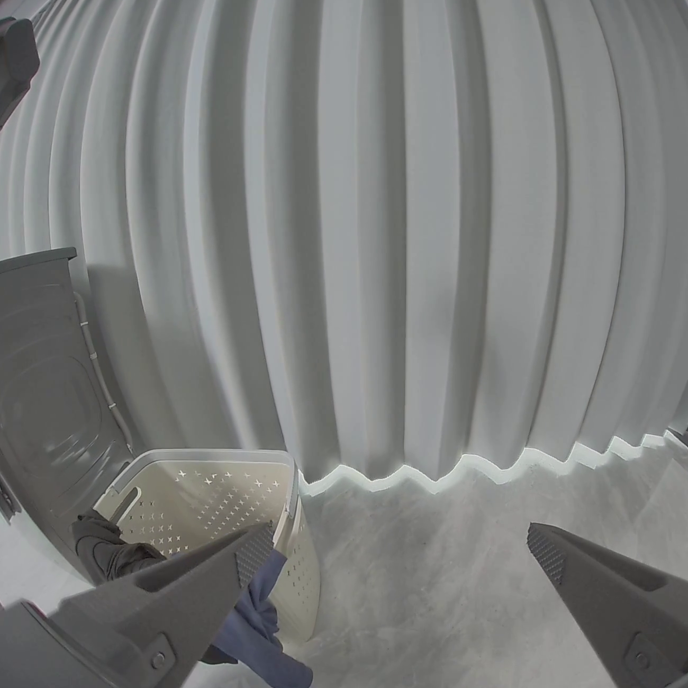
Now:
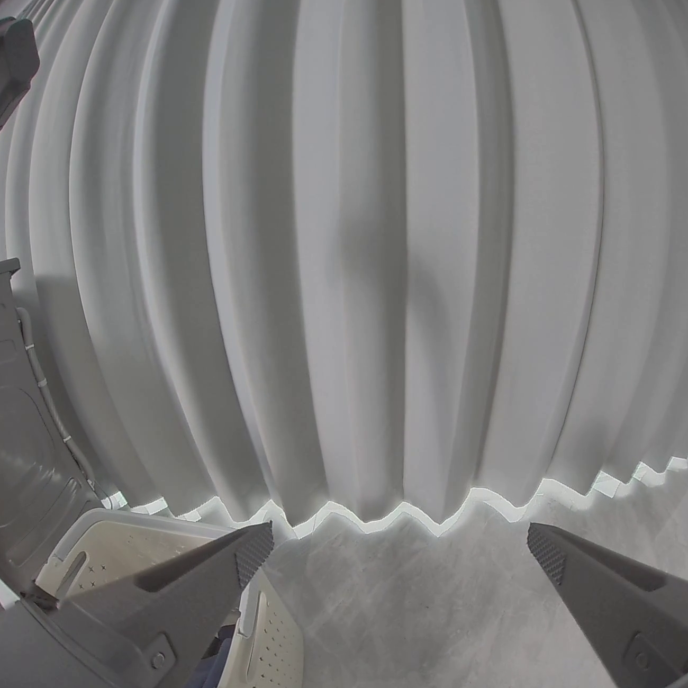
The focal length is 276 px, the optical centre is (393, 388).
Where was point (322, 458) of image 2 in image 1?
[337, 422]
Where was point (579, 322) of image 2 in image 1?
[542, 308]
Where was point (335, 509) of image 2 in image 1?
[345, 471]
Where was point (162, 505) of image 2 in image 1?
hidden
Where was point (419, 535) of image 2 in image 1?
[417, 490]
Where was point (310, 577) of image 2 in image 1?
[326, 522]
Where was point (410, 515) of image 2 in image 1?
[410, 476]
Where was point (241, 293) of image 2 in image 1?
[282, 285]
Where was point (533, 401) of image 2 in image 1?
[509, 374]
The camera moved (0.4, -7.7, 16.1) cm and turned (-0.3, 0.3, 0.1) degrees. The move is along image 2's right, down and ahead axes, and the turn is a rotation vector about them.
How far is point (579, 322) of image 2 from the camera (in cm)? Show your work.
In image 1: (542, 308)
Lens distortion: too large to triangulate
Depth by eye ≈ 48.8 cm
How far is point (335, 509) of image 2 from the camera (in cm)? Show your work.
In image 1: (345, 471)
Lens distortion: too large to triangulate
Depth by eye ≈ 76.3 cm
